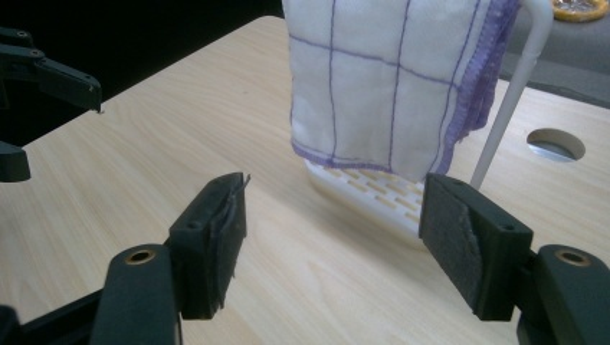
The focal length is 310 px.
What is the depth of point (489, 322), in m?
0.223
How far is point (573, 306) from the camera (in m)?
0.051
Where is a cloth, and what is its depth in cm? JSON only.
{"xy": [381, 79], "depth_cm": 18.9}
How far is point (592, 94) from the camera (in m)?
1.260
